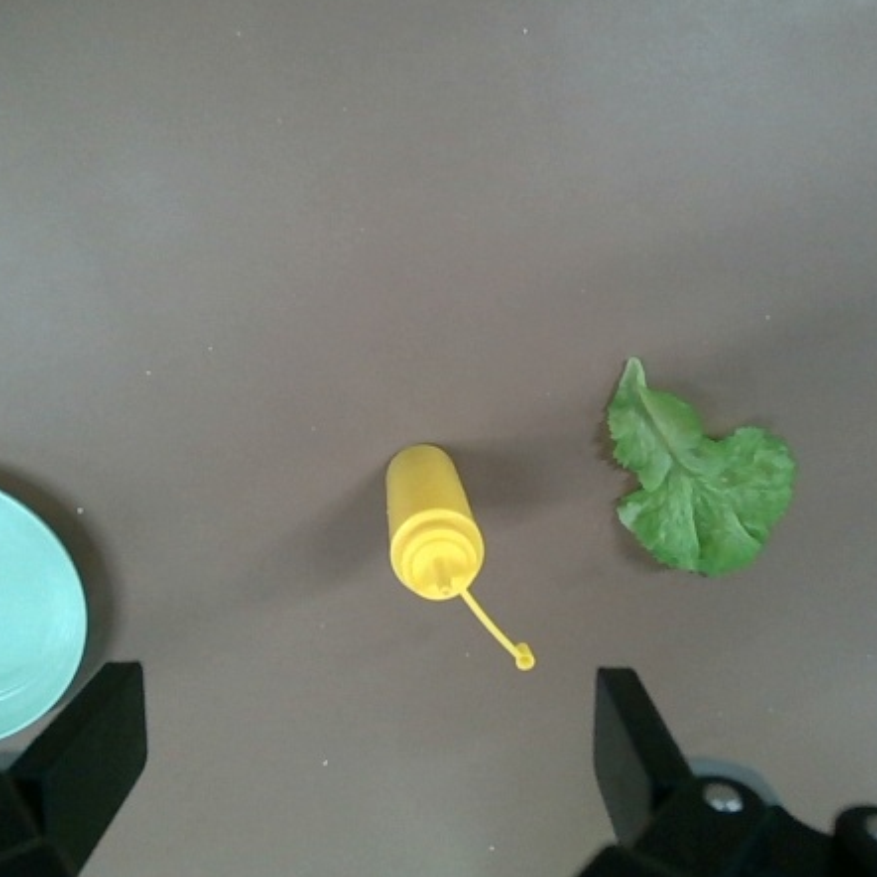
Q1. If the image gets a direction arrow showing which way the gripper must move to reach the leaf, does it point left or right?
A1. right

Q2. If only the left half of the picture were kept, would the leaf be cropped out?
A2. yes

